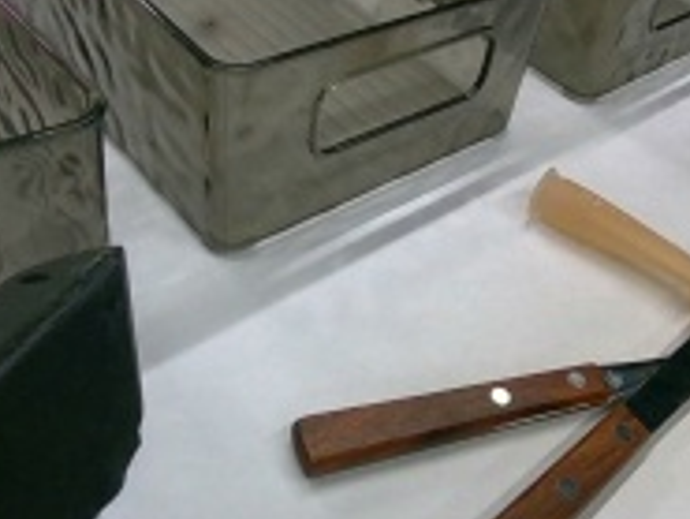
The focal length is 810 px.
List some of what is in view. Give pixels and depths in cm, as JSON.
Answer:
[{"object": "wooden-handled knife", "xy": [449, 420], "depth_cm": 23.4}]

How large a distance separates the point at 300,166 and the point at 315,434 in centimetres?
9.2

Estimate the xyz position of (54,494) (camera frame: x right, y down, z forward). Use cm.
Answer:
(-2.6, 2.1, 7.6)

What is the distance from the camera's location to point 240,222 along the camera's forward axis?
274 millimetres

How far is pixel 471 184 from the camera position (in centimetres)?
32.4

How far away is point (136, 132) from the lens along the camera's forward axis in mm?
290

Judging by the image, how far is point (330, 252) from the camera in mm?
290

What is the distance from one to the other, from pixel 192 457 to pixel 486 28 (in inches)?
6.94

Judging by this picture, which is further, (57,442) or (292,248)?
(292,248)

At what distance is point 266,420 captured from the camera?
0.240 m

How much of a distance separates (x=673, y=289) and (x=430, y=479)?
0.127 m

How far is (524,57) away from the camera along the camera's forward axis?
318 mm

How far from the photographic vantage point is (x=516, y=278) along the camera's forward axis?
0.951 ft

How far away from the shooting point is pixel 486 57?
0.304 meters

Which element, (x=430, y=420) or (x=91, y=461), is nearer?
(x=91, y=461)

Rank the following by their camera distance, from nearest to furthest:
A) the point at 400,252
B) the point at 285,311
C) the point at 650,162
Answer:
the point at 285,311 < the point at 400,252 < the point at 650,162

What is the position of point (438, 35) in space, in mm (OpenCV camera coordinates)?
(32, -77, 272)

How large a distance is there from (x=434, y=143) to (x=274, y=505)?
0.156 metres
